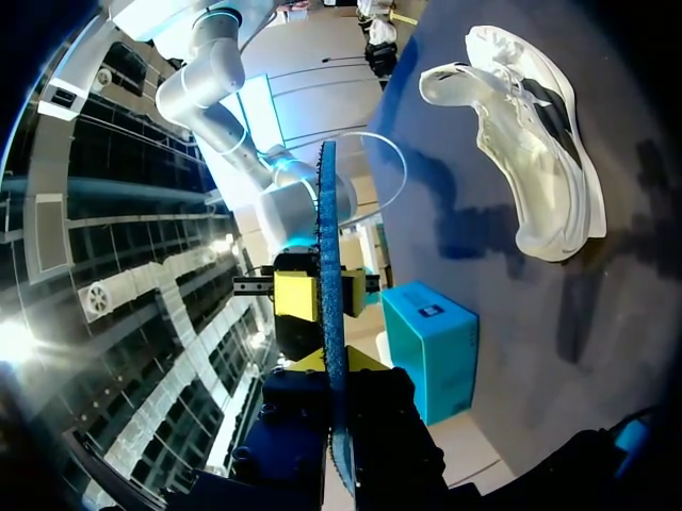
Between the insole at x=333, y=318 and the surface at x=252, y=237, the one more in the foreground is the insole at x=333, y=318.
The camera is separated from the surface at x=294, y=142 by 6.4 ft.
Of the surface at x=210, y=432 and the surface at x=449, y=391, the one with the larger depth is the surface at x=210, y=432.
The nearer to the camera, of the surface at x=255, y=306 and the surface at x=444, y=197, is the surface at x=444, y=197.
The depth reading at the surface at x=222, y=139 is 1.3 ft.
